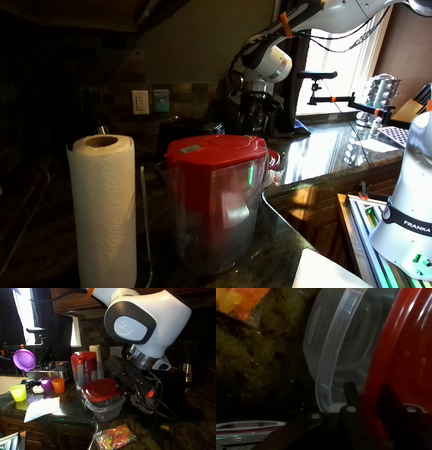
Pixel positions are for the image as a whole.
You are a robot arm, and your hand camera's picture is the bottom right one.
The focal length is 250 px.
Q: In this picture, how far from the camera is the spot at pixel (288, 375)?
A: Around 11.4in
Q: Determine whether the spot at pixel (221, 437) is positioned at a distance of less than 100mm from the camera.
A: No
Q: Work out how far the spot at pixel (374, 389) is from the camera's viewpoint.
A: Around 6.0in
